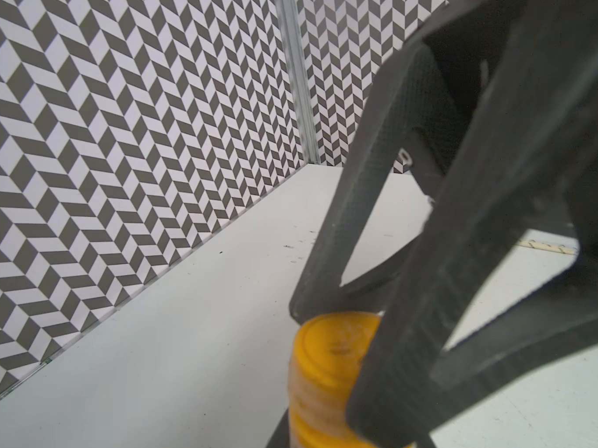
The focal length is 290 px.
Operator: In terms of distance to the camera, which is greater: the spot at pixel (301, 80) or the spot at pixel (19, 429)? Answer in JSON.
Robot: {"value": "spot at pixel (301, 80)"}
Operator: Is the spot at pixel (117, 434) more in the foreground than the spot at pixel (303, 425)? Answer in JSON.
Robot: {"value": false}
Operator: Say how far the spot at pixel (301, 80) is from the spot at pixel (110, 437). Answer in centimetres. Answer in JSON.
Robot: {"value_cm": 68.4}
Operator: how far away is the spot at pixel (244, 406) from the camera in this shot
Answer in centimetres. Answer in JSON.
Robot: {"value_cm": 29.7}
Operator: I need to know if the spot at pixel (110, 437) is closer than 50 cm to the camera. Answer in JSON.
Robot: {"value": true}
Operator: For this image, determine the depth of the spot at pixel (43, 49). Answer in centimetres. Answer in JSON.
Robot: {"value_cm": 38.1}
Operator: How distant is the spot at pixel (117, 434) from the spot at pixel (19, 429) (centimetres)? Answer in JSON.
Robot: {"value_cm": 12.1}
